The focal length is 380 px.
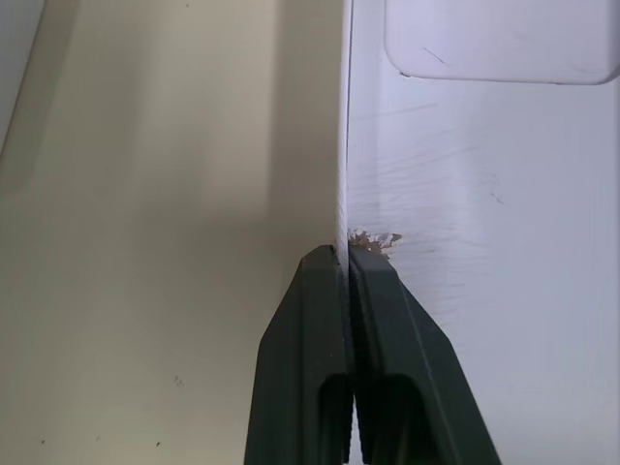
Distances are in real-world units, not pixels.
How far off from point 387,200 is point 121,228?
0.264ft

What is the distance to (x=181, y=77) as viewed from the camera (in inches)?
4.83

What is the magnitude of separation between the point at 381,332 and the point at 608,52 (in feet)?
0.38

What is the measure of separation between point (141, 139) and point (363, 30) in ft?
0.25

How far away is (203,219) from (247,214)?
0.01 m

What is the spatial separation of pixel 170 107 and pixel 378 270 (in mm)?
87

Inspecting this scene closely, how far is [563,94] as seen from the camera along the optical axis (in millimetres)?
112

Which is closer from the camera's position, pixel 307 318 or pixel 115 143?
pixel 307 318

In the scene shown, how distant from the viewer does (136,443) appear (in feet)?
0.34

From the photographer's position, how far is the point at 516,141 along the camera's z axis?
0.358 feet

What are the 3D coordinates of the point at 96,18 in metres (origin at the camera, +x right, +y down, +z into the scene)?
(-0.069, -0.070, 0.124)

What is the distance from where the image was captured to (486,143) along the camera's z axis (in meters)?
0.11

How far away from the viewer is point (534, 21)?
11.4 cm

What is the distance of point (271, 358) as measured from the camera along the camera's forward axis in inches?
2.45

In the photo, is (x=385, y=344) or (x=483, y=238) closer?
(x=385, y=344)

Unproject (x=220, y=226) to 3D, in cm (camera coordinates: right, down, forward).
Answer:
(-2.6, -0.2, 11.6)

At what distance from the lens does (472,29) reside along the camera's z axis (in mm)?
114

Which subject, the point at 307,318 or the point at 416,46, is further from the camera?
the point at 416,46

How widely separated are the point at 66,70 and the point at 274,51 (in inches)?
2.68

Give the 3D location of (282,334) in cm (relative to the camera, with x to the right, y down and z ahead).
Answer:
(-0.4, 1.8, 6.5)

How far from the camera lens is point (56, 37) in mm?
123
